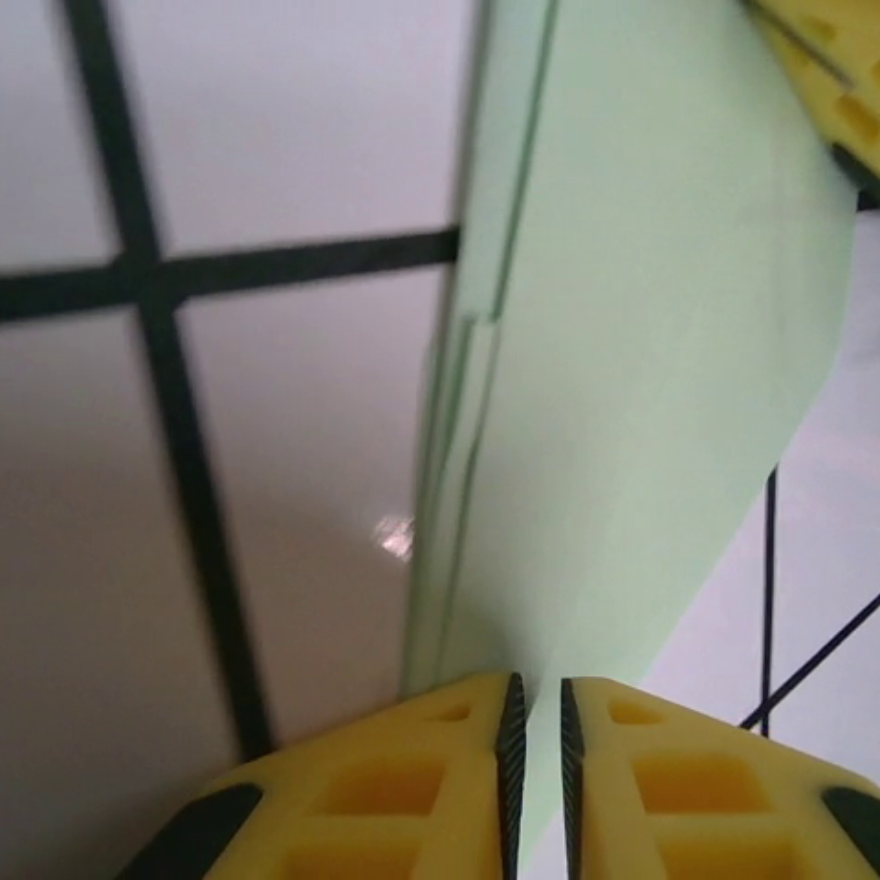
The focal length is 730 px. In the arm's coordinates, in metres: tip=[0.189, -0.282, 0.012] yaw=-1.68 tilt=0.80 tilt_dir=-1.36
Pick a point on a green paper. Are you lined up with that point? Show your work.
Green paper: at (666, 294)
Where the gripper would land if lowered vertically: (513, 692)
Offset right in the image ≈ 0.031 m
Offset up in the image ≈ 0.052 m
Image right, in the arm's axes = (cos(yaw), sin(yaw)) = (cos(-1.68), sin(-1.68)) = (-0.109, -0.994)
Image up, in the arm's axes = (-sin(yaw), cos(yaw)) = (0.994, -0.109)
Move = offset right × image right + offset up × image up = 0.031 × (-0.109, -0.994) + 0.052 × (0.994, -0.109) = (0.048, -0.036) m
Goal = tip + move = (0.189, -0.282) + (0.048, -0.036) = (0.237, -0.318) m
Length of the move = √(0.048² + (-0.036)²) = 0.060 m
Lined up (within 0.02 m)? 0.060 ≥ 0.02, so no
